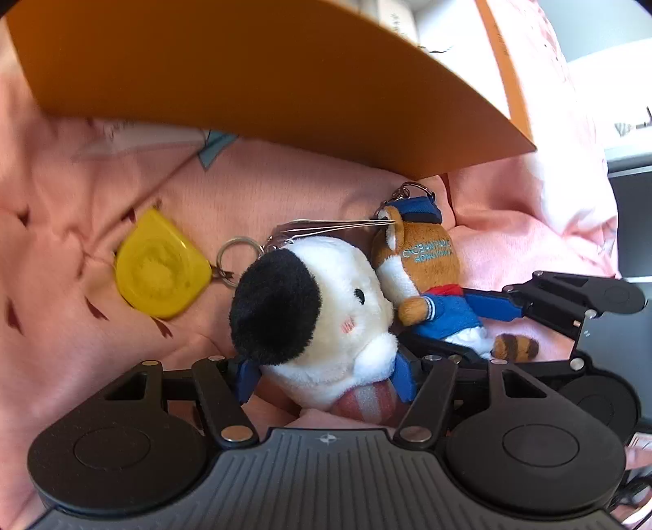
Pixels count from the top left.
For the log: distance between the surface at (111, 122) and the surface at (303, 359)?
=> Approximately 16.8cm.
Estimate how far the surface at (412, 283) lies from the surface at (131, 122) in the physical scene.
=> Approximately 19.1cm.
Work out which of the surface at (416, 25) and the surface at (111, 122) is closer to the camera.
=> The surface at (111, 122).
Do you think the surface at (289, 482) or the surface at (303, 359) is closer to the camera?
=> The surface at (289, 482).
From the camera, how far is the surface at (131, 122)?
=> Approximately 13.5cm.
